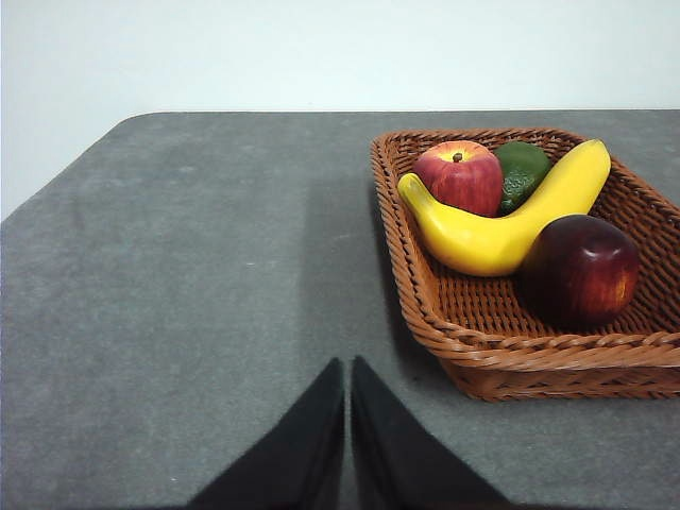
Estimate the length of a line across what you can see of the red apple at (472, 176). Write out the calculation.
Actual size ≈ 6.4 cm
Endpoints: (418, 159), (502, 186)
Size in the image = √((502 − 418)² + (186 − 159)²) = 88 px
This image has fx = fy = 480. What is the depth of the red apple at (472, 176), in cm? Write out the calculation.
Distance from the camera = focal length × actual size ÷ size in the image = 480 × 6.4 ÷ 88 = 34.9 cm
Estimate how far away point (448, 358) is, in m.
0.210
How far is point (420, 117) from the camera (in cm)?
67.7
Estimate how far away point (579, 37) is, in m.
0.659
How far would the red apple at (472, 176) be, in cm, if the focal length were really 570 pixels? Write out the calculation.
Distance from the camera = focal length × actual size ÷ size in the image = 570 × 6.4 ÷ 88 = 41.5 cm
